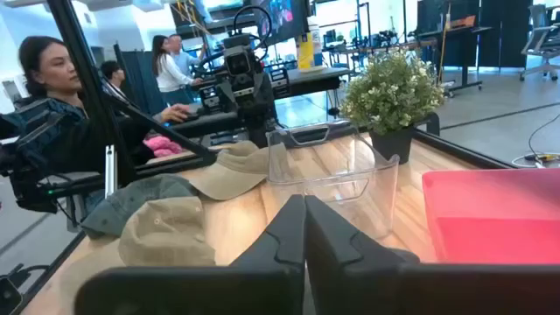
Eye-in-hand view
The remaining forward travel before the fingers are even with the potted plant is 394 millimeters.
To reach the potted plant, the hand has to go right.
